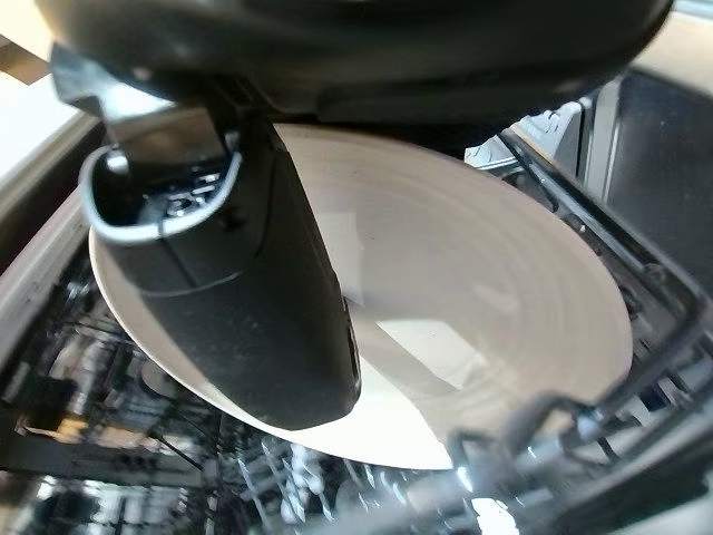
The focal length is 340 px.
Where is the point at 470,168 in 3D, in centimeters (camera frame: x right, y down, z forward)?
(2.7, -2.6, 7.9)

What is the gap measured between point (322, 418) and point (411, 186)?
66 mm

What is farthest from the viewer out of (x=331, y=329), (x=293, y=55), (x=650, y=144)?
(x=650, y=144)

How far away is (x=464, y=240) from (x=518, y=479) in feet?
0.472

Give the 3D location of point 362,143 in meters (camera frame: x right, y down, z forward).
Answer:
(0.001, -0.030, 0.074)

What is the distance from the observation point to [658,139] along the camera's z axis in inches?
8.06

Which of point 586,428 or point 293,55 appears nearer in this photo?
point 293,55

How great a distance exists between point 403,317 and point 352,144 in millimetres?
99

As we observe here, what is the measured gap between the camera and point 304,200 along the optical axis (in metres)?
0.068

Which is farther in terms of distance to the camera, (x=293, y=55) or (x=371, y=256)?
(x=371, y=256)

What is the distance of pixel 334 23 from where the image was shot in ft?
0.140

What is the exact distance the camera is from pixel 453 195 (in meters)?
0.086

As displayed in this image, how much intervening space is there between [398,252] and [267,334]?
2.83 inches

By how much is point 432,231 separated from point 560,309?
57 millimetres

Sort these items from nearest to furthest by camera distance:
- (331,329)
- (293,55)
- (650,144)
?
(293,55), (331,329), (650,144)

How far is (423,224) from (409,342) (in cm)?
8.6

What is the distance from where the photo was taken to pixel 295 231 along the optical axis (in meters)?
0.061

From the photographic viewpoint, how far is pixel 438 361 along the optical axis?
0.177 metres

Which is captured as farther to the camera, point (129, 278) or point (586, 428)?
point (586, 428)

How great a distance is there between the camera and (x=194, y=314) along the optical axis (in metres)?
0.060

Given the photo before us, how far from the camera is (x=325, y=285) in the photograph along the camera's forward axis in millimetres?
73

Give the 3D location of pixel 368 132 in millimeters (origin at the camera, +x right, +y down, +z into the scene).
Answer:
(3, -32, 73)

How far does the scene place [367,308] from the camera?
0.513 feet
